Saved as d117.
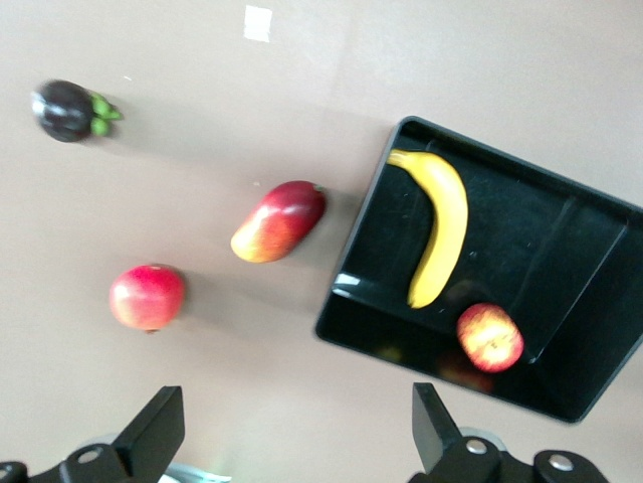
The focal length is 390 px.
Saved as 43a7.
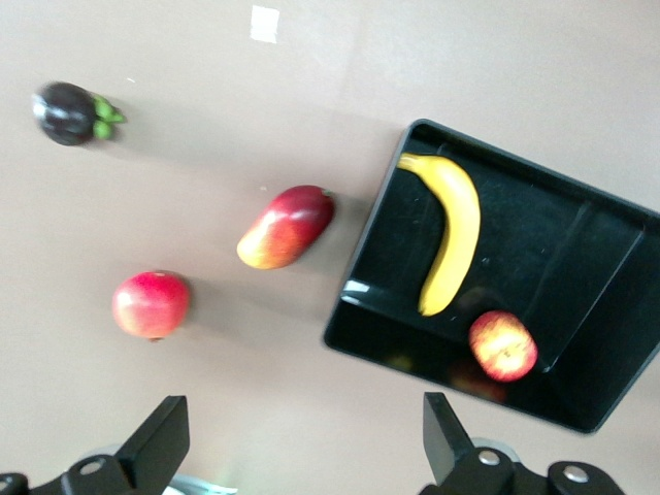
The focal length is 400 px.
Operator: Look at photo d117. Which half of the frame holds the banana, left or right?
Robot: right
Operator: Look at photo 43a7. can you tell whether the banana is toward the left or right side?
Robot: right
